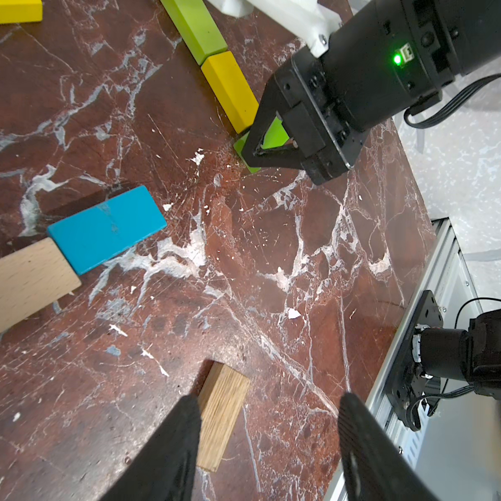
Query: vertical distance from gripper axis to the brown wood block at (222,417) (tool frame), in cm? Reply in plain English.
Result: According to the wrist camera, the brown wood block at (222,417) sits relative to the claw's center line at 10.1 cm down.
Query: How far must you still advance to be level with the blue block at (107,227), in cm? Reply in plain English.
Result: The approach-axis offset between the TCP and the blue block at (107,227) is 9.4 cm.
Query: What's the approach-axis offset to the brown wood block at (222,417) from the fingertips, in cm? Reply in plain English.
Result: The brown wood block at (222,417) lies ahead of the gripper tips, along the gripper axis, by 6.5 cm.
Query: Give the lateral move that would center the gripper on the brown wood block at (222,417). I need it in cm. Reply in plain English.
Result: For the fingers to line up with the brown wood block at (222,417), the hand should shift 3.3 cm to the left.
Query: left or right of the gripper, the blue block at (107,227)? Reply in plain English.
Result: The lateral correction needed for the blue block at (107,227) is to the left.
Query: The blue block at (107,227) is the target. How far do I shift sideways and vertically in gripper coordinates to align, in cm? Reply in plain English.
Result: The sideways and vertical offset from the gripper's axis to the blue block at (107,227) is 9.7 cm to the left and 2.3 cm up.
